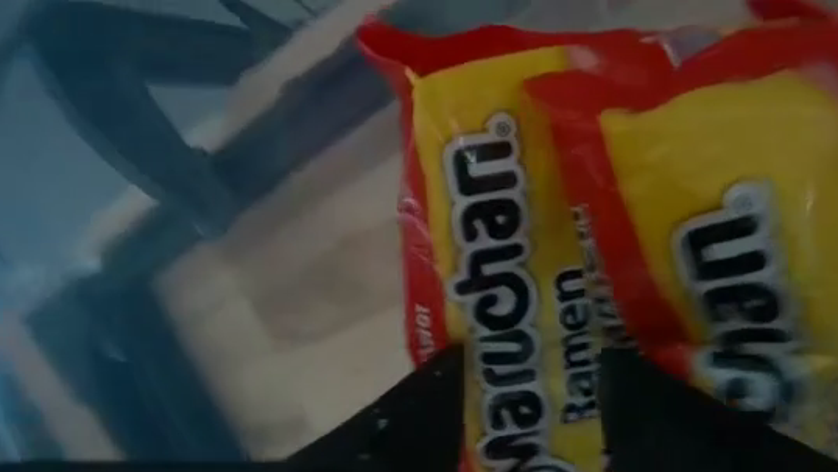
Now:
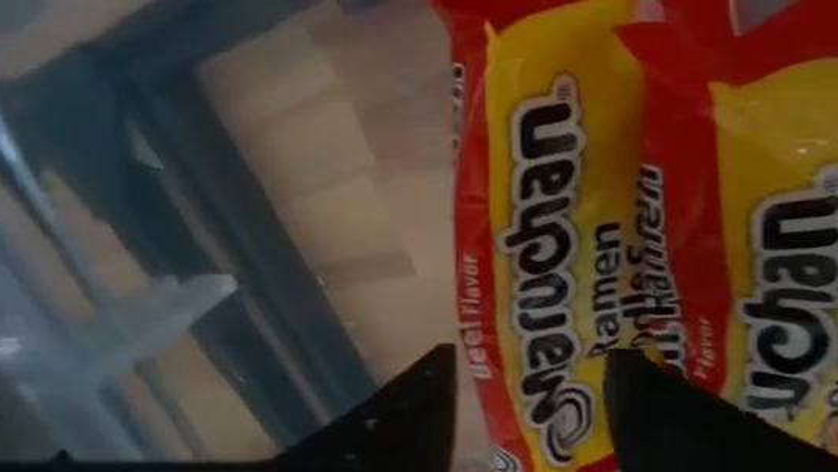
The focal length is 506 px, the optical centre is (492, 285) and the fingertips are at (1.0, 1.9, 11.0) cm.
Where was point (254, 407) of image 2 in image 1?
out of view
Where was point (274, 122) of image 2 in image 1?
[204, 313]
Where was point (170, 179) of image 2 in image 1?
[133, 368]
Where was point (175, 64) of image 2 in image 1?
[134, 278]
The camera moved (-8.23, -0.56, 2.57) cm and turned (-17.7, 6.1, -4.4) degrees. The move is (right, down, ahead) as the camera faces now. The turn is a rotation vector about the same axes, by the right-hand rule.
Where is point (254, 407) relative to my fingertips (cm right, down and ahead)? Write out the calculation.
Same point in image 1: out of view, so can't triangulate
Depth by eye ≈ 30.1 cm
Right of the camera = (x − centre x) × depth ÷ focal length = (254 − 492) × 30.1 ÷ 506 = -14.2 cm
Down from the camera = (y − centre y) × depth ÷ focal length = (407 − 285) × 30.1 ÷ 506 = 7.3 cm
Offset = (right, down, depth) − fingertips = (-14.2, 7.3, 30.1) − (1.0, 1.9, 11.0) = (-15.2, 5.4, 19.1) cm
Would closing now pinch that exact spot? no
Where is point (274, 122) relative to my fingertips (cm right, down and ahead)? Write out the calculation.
Same point in image 1: (204, 313)
Lens distortion: small
Without the rotation = (204, 313) rotated by (17.7, -6.1, 4.4) degrees = (119, 122)
Parallax in x = 119 − 274 = -155 px
Pixels from centre = 119 − 492 = -373 px
Depth = (focal length × move right − pixels from centre × move ahead) ÷ parallax = (506 × (-8.23) − (-373) × 2.57) ÷ (-155) = (-4164.38 − (-958.61)) ÷ (-155) = -3205.77 ÷ (-155) = 20.7 cm
Right of the camera = (x − centre x) × depth ÷ focal length = (274 − 492) × 20.7 ÷ 506 = -8.9 cm
Down from the camera = (y − centre y) × depth ÷ focal length = (122 − 285) × 20.7 ÷ 506 = -6.7 cm
Offset = (right, down, depth) − fingertips = (-8.9, -6.7, 20.7) − (1.0, 1.9, 11.0) = (-9.9, -8.6, 9.7) cm
Would closing now pinch that exact spot? no
